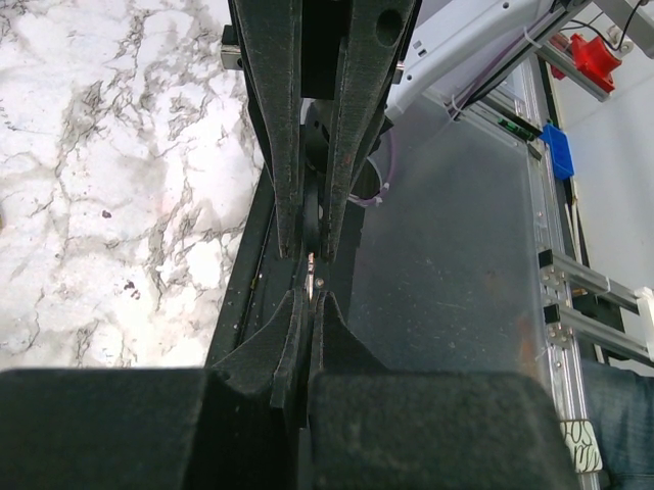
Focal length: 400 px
Of the surface at (213, 16) and the surface at (297, 102), which one is farther from the camera? The surface at (213, 16).
What depth does the camera see the surface at (612, 65) at? 115.9 cm.
How far is the surface at (532, 447) from me, looking through this camera? 3.0 cm.
I'd like to know the distance between the surface at (206, 65) and the surface at (213, 16). 9.8 cm.
I want to know how far the surface at (339, 101) is from the camera. 12.9 cm.
